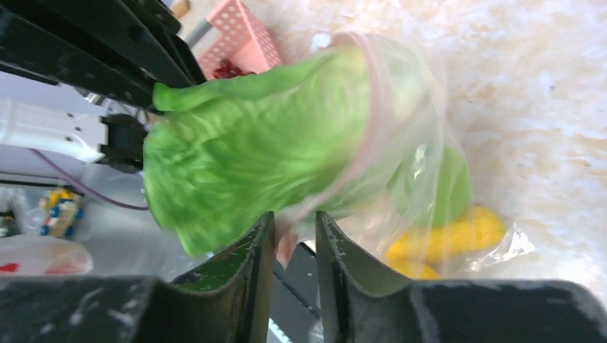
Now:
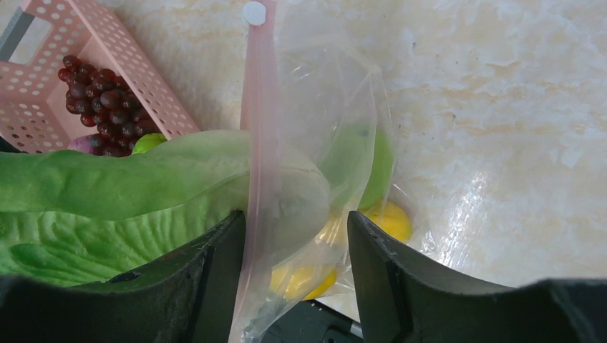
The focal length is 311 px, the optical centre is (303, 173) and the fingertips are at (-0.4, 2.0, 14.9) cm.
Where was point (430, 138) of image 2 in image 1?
[553, 184]
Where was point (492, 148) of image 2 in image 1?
out of view
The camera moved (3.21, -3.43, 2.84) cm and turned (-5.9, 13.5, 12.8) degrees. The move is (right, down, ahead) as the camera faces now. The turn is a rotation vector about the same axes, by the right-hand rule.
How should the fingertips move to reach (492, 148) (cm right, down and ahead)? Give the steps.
Match in image 1: out of view, so can't triangulate
Depth ≈ 29.8 cm
Right of the camera ≈ 18.4 cm
Down from the camera ≈ -2.5 cm
From the fingertips = (right, down, depth) - fingertips = (18.4, -2.5, 29.8) - (-0.4, 2.0, 14.9) = (18.8, -4.5, 14.9) cm
Between the fingers? no
